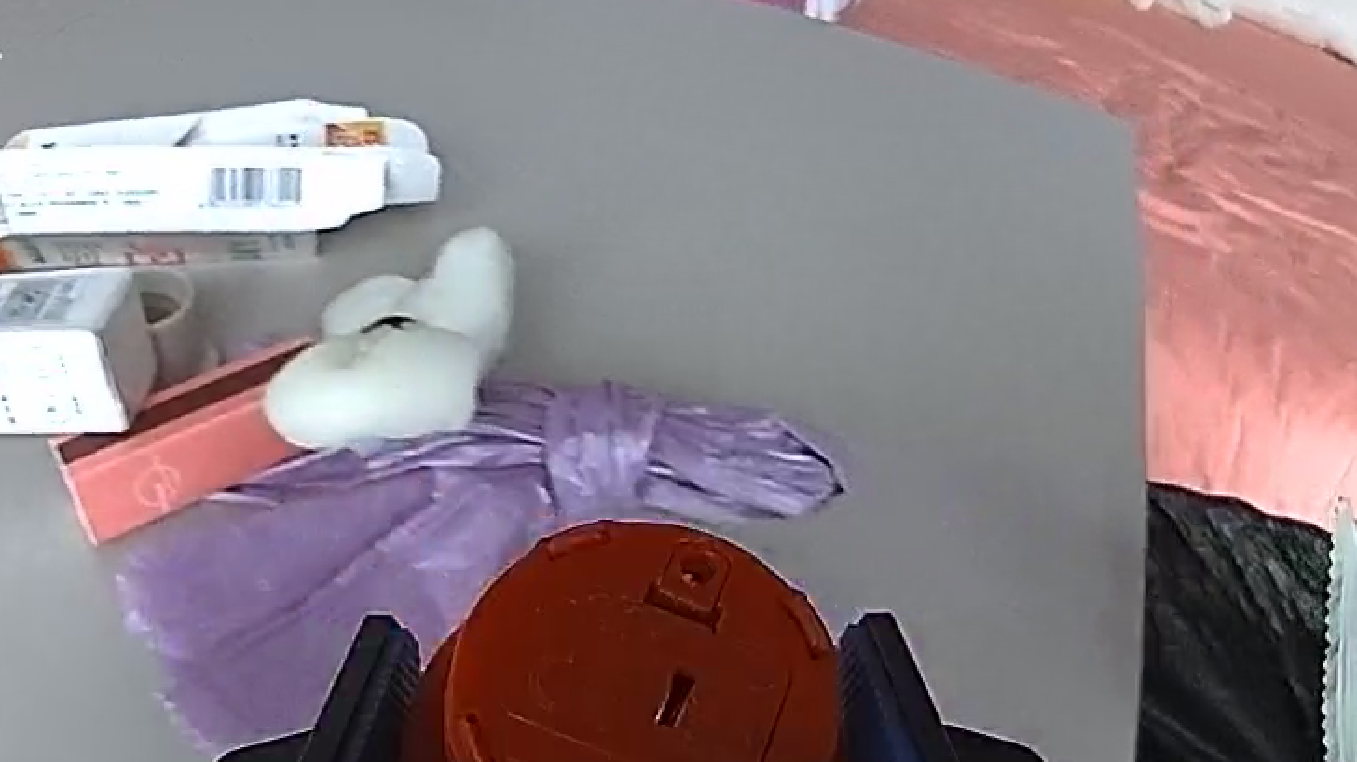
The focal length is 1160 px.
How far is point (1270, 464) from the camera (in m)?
0.843
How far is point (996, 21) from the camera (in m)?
1.221
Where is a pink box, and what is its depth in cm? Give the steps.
Location: (198, 438)
Opposite edges: (171, 386), (218, 490)
Size in the image = √((218 - 171)² + (490 - 386)²) = 114 px
Physical size ≈ 2.5 cm
Distance = focal length × physical size / size in the image = 1160 × 2.5 / 114 = 25.4 cm
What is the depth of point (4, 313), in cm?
21.9
